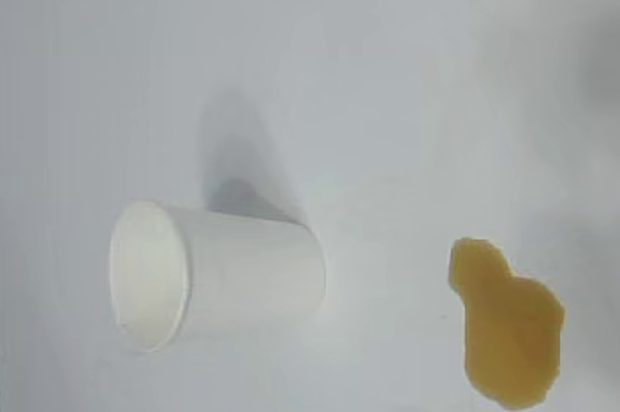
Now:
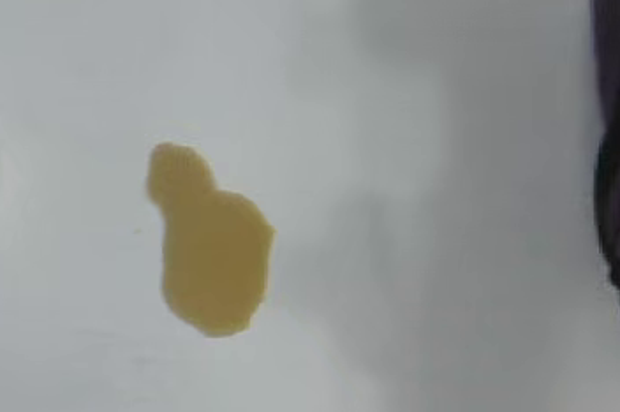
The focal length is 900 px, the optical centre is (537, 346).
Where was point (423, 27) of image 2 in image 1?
out of view
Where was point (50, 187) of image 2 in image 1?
[366, 283]
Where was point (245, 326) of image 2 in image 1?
[542, 399]
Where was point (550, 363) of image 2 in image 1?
out of view
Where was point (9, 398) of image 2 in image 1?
out of view
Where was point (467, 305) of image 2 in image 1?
out of view
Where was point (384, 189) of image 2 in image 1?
out of view
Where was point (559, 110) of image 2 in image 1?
out of view
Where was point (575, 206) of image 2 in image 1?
out of view
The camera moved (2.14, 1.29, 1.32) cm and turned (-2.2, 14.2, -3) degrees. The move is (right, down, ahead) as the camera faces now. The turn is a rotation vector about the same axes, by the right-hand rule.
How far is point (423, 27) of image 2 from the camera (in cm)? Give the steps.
Same point in image 1: out of view, so can't triangulate
Depth by eye ≈ 30.1 cm
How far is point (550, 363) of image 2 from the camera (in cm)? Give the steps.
Same point in image 1: out of view, so can't triangulate
Depth by eye ≈ 29.1 cm
